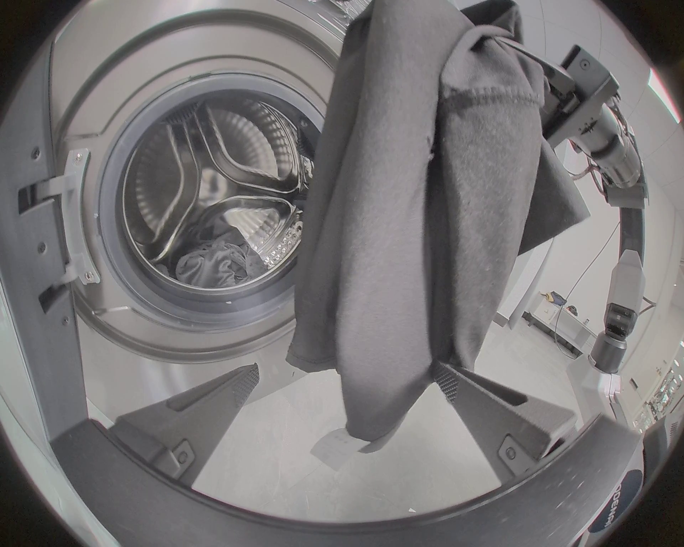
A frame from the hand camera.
At what distance from the camera does the spot at pixel (x=289, y=178) appear? Roughly is fine.
approximately 515 millimetres
Give me the depth of the spot at pixel (x=221, y=220). Roughly is fine.
approximately 429 millimetres
When you look at this picture and think about how far things are from the camera, which would you say is nearer, the spot at pixel (x=278, y=161) or the ribbed steel drum seen at (x=236, y=143)?
the ribbed steel drum seen at (x=236, y=143)
At what distance from the camera does the spot at pixel (x=303, y=394) appear? Roughly is fine.
approximately 473 millimetres
Out of the spot at pixel (x=233, y=200) and the spot at pixel (x=207, y=291), which is closer in?
the spot at pixel (x=207, y=291)
